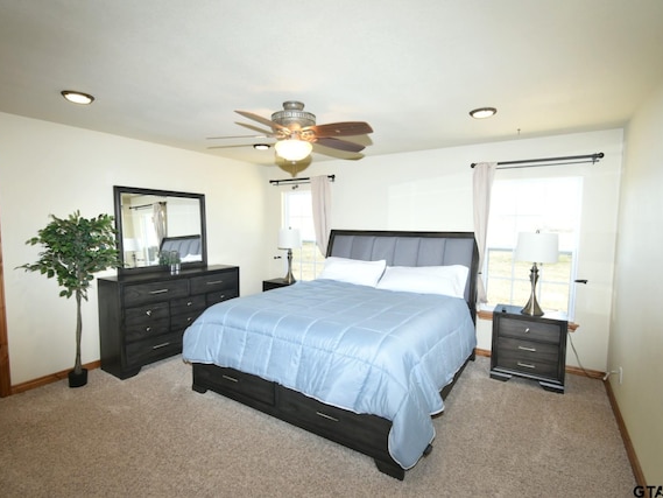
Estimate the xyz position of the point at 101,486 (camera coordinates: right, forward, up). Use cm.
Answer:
(-135, 202, -139)

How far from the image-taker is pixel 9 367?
3.08 meters

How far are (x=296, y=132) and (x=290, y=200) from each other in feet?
10.4

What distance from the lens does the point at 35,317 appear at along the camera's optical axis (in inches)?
128

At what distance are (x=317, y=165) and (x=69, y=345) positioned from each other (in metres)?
3.75

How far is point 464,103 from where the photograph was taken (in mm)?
2700

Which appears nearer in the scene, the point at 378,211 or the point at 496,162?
the point at 496,162

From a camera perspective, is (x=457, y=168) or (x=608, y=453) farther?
(x=457, y=168)

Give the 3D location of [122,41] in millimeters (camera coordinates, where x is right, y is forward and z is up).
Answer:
(-1087, 1794, 1078)

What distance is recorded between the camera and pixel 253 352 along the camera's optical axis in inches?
107

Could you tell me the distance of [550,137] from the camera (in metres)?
3.68

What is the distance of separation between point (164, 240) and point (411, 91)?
11.1ft

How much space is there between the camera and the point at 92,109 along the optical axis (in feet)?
9.38

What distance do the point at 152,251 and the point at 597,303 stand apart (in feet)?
16.2

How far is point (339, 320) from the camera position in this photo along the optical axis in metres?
2.66

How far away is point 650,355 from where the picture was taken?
2.11 metres

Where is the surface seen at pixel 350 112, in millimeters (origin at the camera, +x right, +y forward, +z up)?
(151, 2908, 1134)

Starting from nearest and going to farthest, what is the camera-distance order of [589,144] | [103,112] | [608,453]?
[608,453] < [103,112] < [589,144]

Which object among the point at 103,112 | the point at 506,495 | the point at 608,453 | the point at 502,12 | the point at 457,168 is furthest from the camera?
the point at 457,168

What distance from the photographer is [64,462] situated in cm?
222

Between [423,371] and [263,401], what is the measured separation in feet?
4.23

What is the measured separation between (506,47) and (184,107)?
91.6 inches

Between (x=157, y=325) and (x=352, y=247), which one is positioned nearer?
(x=157, y=325)
